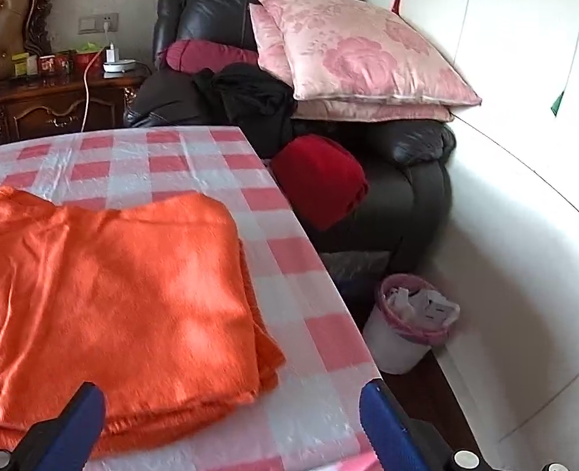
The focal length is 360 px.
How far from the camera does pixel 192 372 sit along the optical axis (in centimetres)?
19.7

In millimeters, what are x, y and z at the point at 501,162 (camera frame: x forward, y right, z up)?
(834, 573, 214)

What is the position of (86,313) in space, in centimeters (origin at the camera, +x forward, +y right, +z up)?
(23.3, -15.1, -5.5)

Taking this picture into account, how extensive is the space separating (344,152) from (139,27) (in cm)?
115.1

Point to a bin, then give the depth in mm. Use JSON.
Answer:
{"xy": [407, 325], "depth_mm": 900}

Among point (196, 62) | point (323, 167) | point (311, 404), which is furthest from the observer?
point (196, 62)

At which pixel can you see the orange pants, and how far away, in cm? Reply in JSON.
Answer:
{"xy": [98, 314], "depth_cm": 23.5}

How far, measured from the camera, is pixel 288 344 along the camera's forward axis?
0.284 meters

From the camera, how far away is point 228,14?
1066 millimetres

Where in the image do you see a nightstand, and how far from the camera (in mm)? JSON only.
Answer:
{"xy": [57, 103], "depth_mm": 977}

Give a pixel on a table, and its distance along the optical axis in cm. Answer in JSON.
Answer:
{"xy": [138, 162], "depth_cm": 49.3}

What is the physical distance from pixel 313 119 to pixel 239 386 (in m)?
0.843

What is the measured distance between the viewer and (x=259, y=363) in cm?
22.2

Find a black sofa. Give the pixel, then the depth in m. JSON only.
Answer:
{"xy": [407, 162], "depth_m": 0.971}

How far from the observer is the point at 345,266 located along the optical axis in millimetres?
1001

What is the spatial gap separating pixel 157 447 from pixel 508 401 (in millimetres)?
942

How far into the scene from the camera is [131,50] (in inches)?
52.51

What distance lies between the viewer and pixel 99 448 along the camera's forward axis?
169 millimetres

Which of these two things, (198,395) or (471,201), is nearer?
(198,395)

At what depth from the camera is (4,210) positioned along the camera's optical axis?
27.7 centimetres

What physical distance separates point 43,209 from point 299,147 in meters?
0.557

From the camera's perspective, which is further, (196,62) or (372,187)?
(196,62)
